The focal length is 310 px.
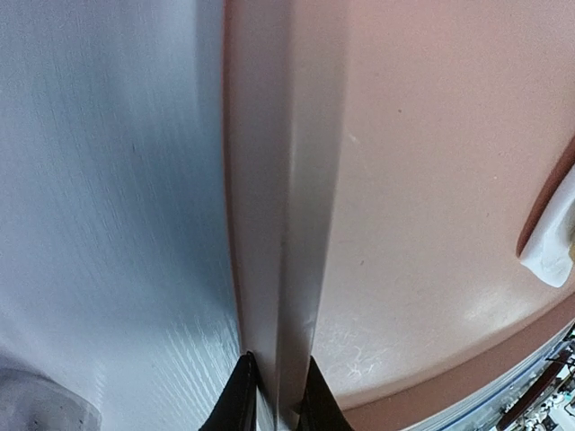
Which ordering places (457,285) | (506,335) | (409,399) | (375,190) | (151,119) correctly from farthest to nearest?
(506,335), (409,399), (457,285), (375,190), (151,119)

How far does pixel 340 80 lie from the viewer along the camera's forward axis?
2.72 inches

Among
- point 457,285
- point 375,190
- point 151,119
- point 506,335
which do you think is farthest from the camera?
point 506,335

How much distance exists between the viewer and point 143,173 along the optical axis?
0.07 metres

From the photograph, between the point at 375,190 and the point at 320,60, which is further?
the point at 375,190

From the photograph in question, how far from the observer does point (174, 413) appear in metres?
0.12

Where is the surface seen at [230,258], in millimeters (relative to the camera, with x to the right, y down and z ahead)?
(-14, 14, 85)

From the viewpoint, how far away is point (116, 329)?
87 mm

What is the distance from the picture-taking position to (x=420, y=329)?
132 millimetres

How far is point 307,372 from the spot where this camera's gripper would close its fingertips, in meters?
0.03

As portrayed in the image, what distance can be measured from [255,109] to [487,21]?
0.277 feet

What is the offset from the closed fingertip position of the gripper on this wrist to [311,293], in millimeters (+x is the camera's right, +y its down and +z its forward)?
(10, -24, 4)

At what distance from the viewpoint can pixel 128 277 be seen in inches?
3.11

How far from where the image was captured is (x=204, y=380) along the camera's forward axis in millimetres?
112

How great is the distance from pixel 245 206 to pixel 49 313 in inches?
3.01

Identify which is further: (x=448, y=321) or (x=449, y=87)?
(x=448, y=321)

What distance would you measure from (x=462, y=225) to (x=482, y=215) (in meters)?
0.01

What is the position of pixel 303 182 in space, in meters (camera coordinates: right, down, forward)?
(0.006, -0.007, 0.078)

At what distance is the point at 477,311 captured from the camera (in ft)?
0.48

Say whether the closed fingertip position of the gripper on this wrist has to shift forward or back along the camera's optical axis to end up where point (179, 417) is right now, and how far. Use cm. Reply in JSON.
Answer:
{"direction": "forward", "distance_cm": 3.1}

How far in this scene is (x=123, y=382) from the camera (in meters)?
0.10

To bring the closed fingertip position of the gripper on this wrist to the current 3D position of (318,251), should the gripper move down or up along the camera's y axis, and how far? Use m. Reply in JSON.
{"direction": "up", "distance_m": 0.039}

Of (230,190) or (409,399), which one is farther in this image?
(409,399)

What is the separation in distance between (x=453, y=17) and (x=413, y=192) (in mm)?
57

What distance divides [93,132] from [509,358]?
27.9 centimetres

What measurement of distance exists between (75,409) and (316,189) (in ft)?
0.46

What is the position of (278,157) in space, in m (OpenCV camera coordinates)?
(0.000, -0.012, 0.069)
